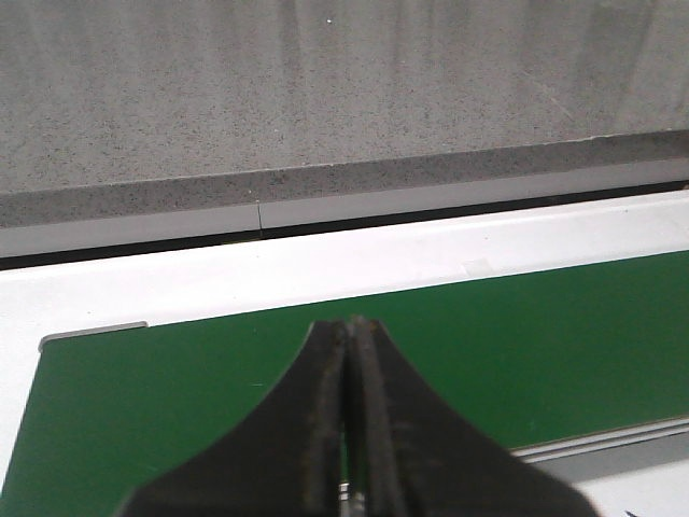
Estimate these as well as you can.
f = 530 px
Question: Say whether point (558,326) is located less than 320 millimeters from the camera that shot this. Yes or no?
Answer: No

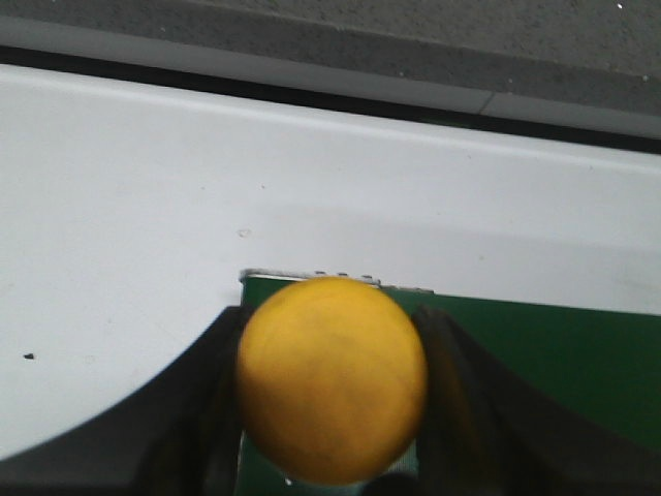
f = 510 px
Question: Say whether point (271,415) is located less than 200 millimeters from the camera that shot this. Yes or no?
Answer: Yes

